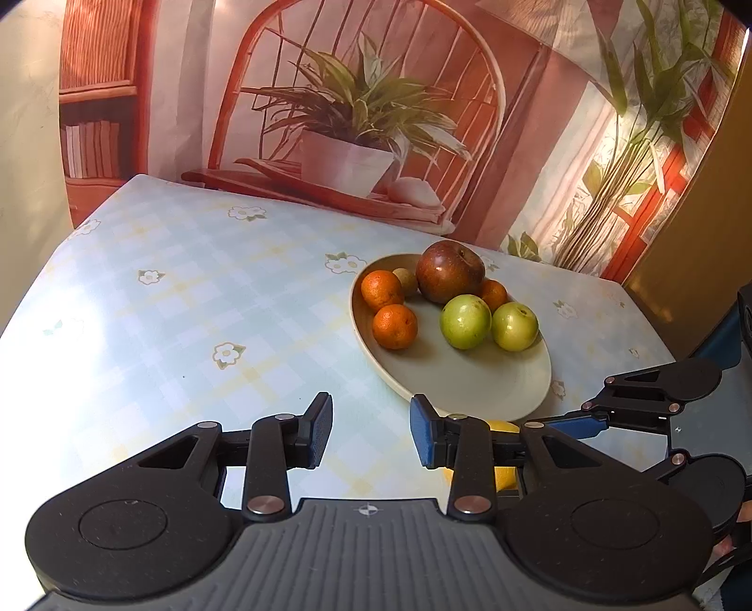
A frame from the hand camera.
(1) I need the width of the green apple near [466, 317].
Solution: 45 mm.
(2) If you measured straight from the red apple near [447, 270] to the green apple near [466, 317] with a ruler, what would you get?
Solution: 51 mm.
(3) distance camera the red apple near [447, 270]
Solution: 306 mm.
(4) Please report the distance between the lens and the beige plate.
Solution: 288 mm.
